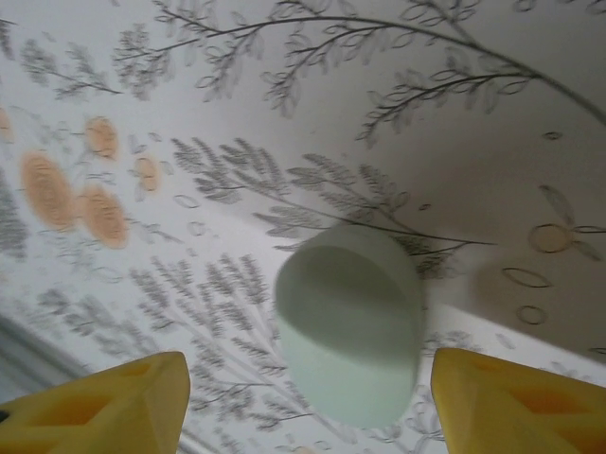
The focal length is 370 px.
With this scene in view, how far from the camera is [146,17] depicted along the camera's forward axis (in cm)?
12.5

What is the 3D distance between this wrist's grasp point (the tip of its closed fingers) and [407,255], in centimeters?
4.3

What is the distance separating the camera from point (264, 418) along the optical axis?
0.165 metres

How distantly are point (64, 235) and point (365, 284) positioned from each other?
0.564 ft

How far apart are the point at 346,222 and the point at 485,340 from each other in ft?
0.177

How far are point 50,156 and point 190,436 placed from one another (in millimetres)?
161

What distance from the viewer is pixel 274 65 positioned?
110 millimetres

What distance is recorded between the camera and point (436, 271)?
10.8cm

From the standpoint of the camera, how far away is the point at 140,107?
0.455 ft

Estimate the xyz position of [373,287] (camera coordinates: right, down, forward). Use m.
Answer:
(0.017, 0.015, 0.090)

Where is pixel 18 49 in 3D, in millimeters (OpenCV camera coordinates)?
(-125, -77, 159)

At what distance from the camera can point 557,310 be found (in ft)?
0.317

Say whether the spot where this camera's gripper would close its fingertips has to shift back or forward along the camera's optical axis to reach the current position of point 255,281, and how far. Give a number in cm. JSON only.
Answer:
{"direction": "forward", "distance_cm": 4.7}

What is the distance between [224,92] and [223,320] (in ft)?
0.299

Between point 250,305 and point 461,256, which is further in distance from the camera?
point 250,305

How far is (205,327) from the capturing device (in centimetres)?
16.3

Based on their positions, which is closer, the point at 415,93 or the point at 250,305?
the point at 415,93

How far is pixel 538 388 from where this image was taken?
0.071 meters

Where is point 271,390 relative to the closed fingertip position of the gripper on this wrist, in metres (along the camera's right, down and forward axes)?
(-0.016, 0.034, 0.064)

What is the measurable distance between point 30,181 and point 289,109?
6.19 inches

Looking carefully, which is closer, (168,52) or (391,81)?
(391,81)

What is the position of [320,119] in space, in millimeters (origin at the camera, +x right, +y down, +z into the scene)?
(4, -31, 108)

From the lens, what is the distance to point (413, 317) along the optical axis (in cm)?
9.7

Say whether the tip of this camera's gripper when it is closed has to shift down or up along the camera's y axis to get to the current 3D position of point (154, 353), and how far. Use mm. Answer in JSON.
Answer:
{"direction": "down", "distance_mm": 29}

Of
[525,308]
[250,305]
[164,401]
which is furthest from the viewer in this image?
[250,305]

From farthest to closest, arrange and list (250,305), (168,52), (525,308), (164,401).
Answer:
(250,305) > (168,52) > (525,308) > (164,401)

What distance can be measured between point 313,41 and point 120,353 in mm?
190
